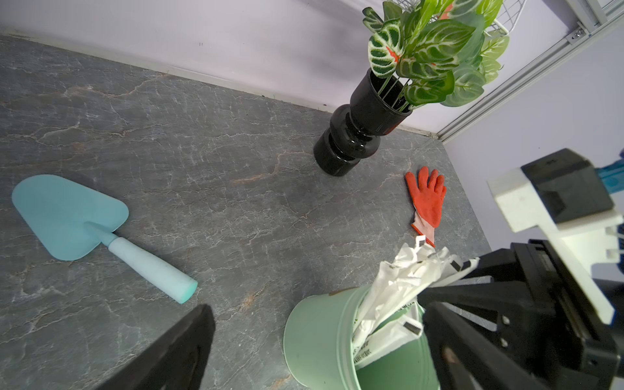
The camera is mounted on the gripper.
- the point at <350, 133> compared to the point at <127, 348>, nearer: The point at <127, 348>
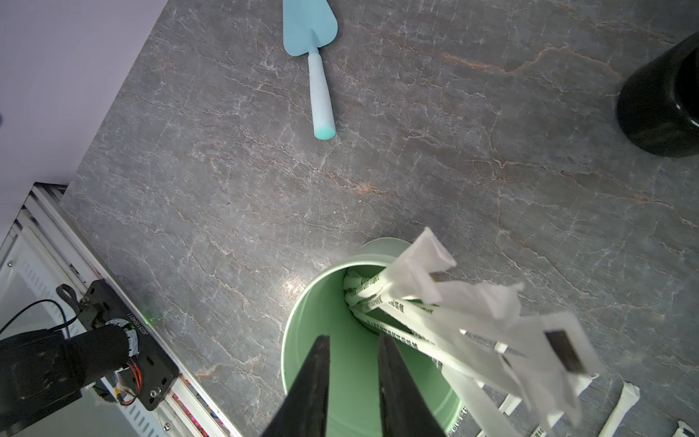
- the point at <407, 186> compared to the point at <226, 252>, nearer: The point at <407, 186>
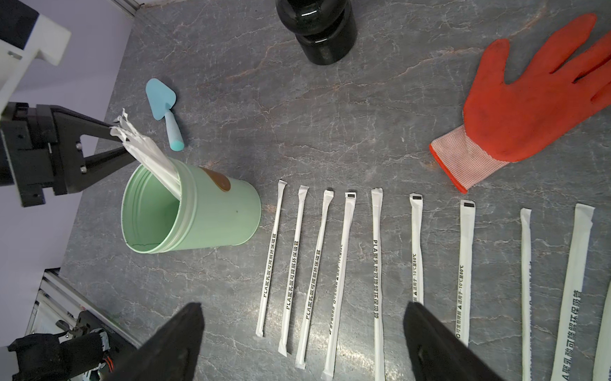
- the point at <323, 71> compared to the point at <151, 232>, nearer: The point at <151, 232>
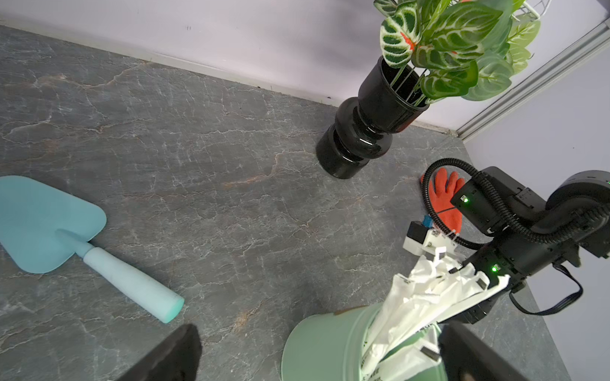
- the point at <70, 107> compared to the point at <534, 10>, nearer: The point at <534, 10>
